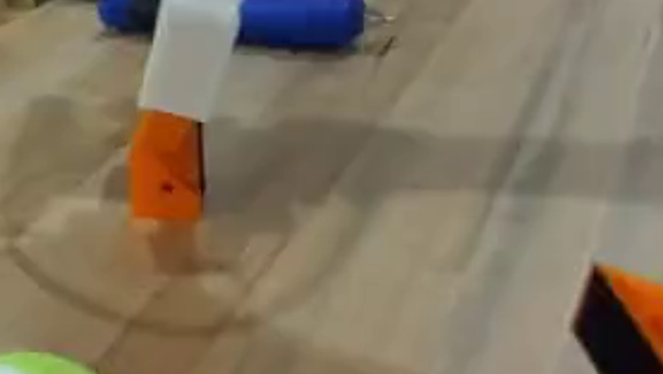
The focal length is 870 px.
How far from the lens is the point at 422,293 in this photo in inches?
17.69

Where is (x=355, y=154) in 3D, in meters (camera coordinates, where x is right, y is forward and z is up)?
(0.014, 0.558, 0.020)

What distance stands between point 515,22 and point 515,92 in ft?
0.387

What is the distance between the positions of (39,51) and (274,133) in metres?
0.219

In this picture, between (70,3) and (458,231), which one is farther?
(70,3)

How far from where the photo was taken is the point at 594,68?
26.44 inches

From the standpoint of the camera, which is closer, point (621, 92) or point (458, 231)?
point (458, 231)

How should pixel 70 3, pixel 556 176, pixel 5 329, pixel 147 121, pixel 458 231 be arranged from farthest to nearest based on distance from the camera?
pixel 70 3 → pixel 556 176 → pixel 458 231 → pixel 147 121 → pixel 5 329

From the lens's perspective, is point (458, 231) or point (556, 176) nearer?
point (458, 231)

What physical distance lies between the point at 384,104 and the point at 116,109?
18.3 cm

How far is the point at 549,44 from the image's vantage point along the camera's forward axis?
2.310ft

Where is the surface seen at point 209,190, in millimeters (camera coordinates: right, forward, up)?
(-73, 515, -2)

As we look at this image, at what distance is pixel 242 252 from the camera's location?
46.7 cm

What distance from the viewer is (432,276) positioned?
46.1 cm

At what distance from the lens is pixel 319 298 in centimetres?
44.1

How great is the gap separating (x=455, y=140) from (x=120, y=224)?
0.734ft

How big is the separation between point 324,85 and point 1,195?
245 mm

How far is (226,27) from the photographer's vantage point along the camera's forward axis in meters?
0.389

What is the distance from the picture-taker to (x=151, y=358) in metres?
0.396

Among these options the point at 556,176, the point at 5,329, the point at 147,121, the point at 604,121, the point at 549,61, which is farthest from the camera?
the point at 549,61

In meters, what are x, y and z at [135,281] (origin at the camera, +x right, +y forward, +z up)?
(-0.101, 0.441, -0.049)

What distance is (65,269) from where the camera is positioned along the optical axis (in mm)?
445

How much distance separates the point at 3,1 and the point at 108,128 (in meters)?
0.222
